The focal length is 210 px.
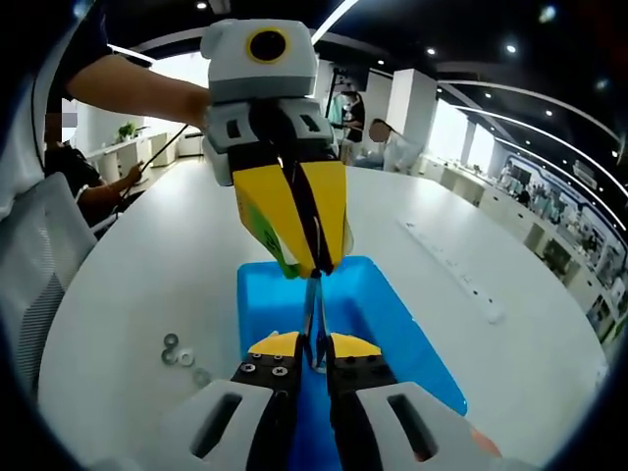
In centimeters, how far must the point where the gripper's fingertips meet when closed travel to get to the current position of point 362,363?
5.4

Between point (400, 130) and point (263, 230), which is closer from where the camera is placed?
point (263, 230)

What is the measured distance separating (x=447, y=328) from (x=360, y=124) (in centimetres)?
225.5

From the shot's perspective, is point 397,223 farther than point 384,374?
Yes

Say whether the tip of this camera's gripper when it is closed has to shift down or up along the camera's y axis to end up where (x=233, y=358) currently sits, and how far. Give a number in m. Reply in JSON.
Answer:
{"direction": "down", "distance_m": 0.034}

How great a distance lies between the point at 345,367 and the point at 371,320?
0.373 feet

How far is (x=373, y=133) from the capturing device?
1.90m

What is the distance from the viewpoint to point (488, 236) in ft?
1.45

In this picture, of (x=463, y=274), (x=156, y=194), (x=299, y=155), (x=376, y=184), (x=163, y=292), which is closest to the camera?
(x=299, y=155)

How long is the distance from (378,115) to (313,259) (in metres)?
4.49

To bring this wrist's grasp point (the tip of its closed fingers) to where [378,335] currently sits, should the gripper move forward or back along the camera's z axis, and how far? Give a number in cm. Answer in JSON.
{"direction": "forward", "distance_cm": 3.9}

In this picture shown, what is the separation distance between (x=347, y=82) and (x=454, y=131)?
4012 mm

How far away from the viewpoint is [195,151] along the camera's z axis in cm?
330.9

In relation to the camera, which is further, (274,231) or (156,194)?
(156,194)

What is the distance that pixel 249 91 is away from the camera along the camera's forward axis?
110mm

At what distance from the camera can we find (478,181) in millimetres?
2194

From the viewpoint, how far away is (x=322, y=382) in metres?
0.13

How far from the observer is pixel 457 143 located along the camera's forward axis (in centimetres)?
383.8

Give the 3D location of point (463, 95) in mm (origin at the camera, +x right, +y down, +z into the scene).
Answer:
(3157, -3077, 2748)

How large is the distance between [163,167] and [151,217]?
12.227 ft

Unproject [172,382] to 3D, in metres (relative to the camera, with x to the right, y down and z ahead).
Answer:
(-0.112, 0.111, 0.102)

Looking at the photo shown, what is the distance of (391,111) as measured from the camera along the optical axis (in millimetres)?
3335

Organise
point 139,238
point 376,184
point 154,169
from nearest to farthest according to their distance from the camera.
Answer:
point 139,238 < point 376,184 < point 154,169

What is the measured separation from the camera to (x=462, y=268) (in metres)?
0.29

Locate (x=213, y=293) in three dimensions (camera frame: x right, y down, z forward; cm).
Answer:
(-10.6, 5.6, 19.0)

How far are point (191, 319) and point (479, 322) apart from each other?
33.1cm

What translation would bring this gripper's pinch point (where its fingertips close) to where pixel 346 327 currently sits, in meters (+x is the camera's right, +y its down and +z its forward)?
(0.025, 0.020, 0.054)
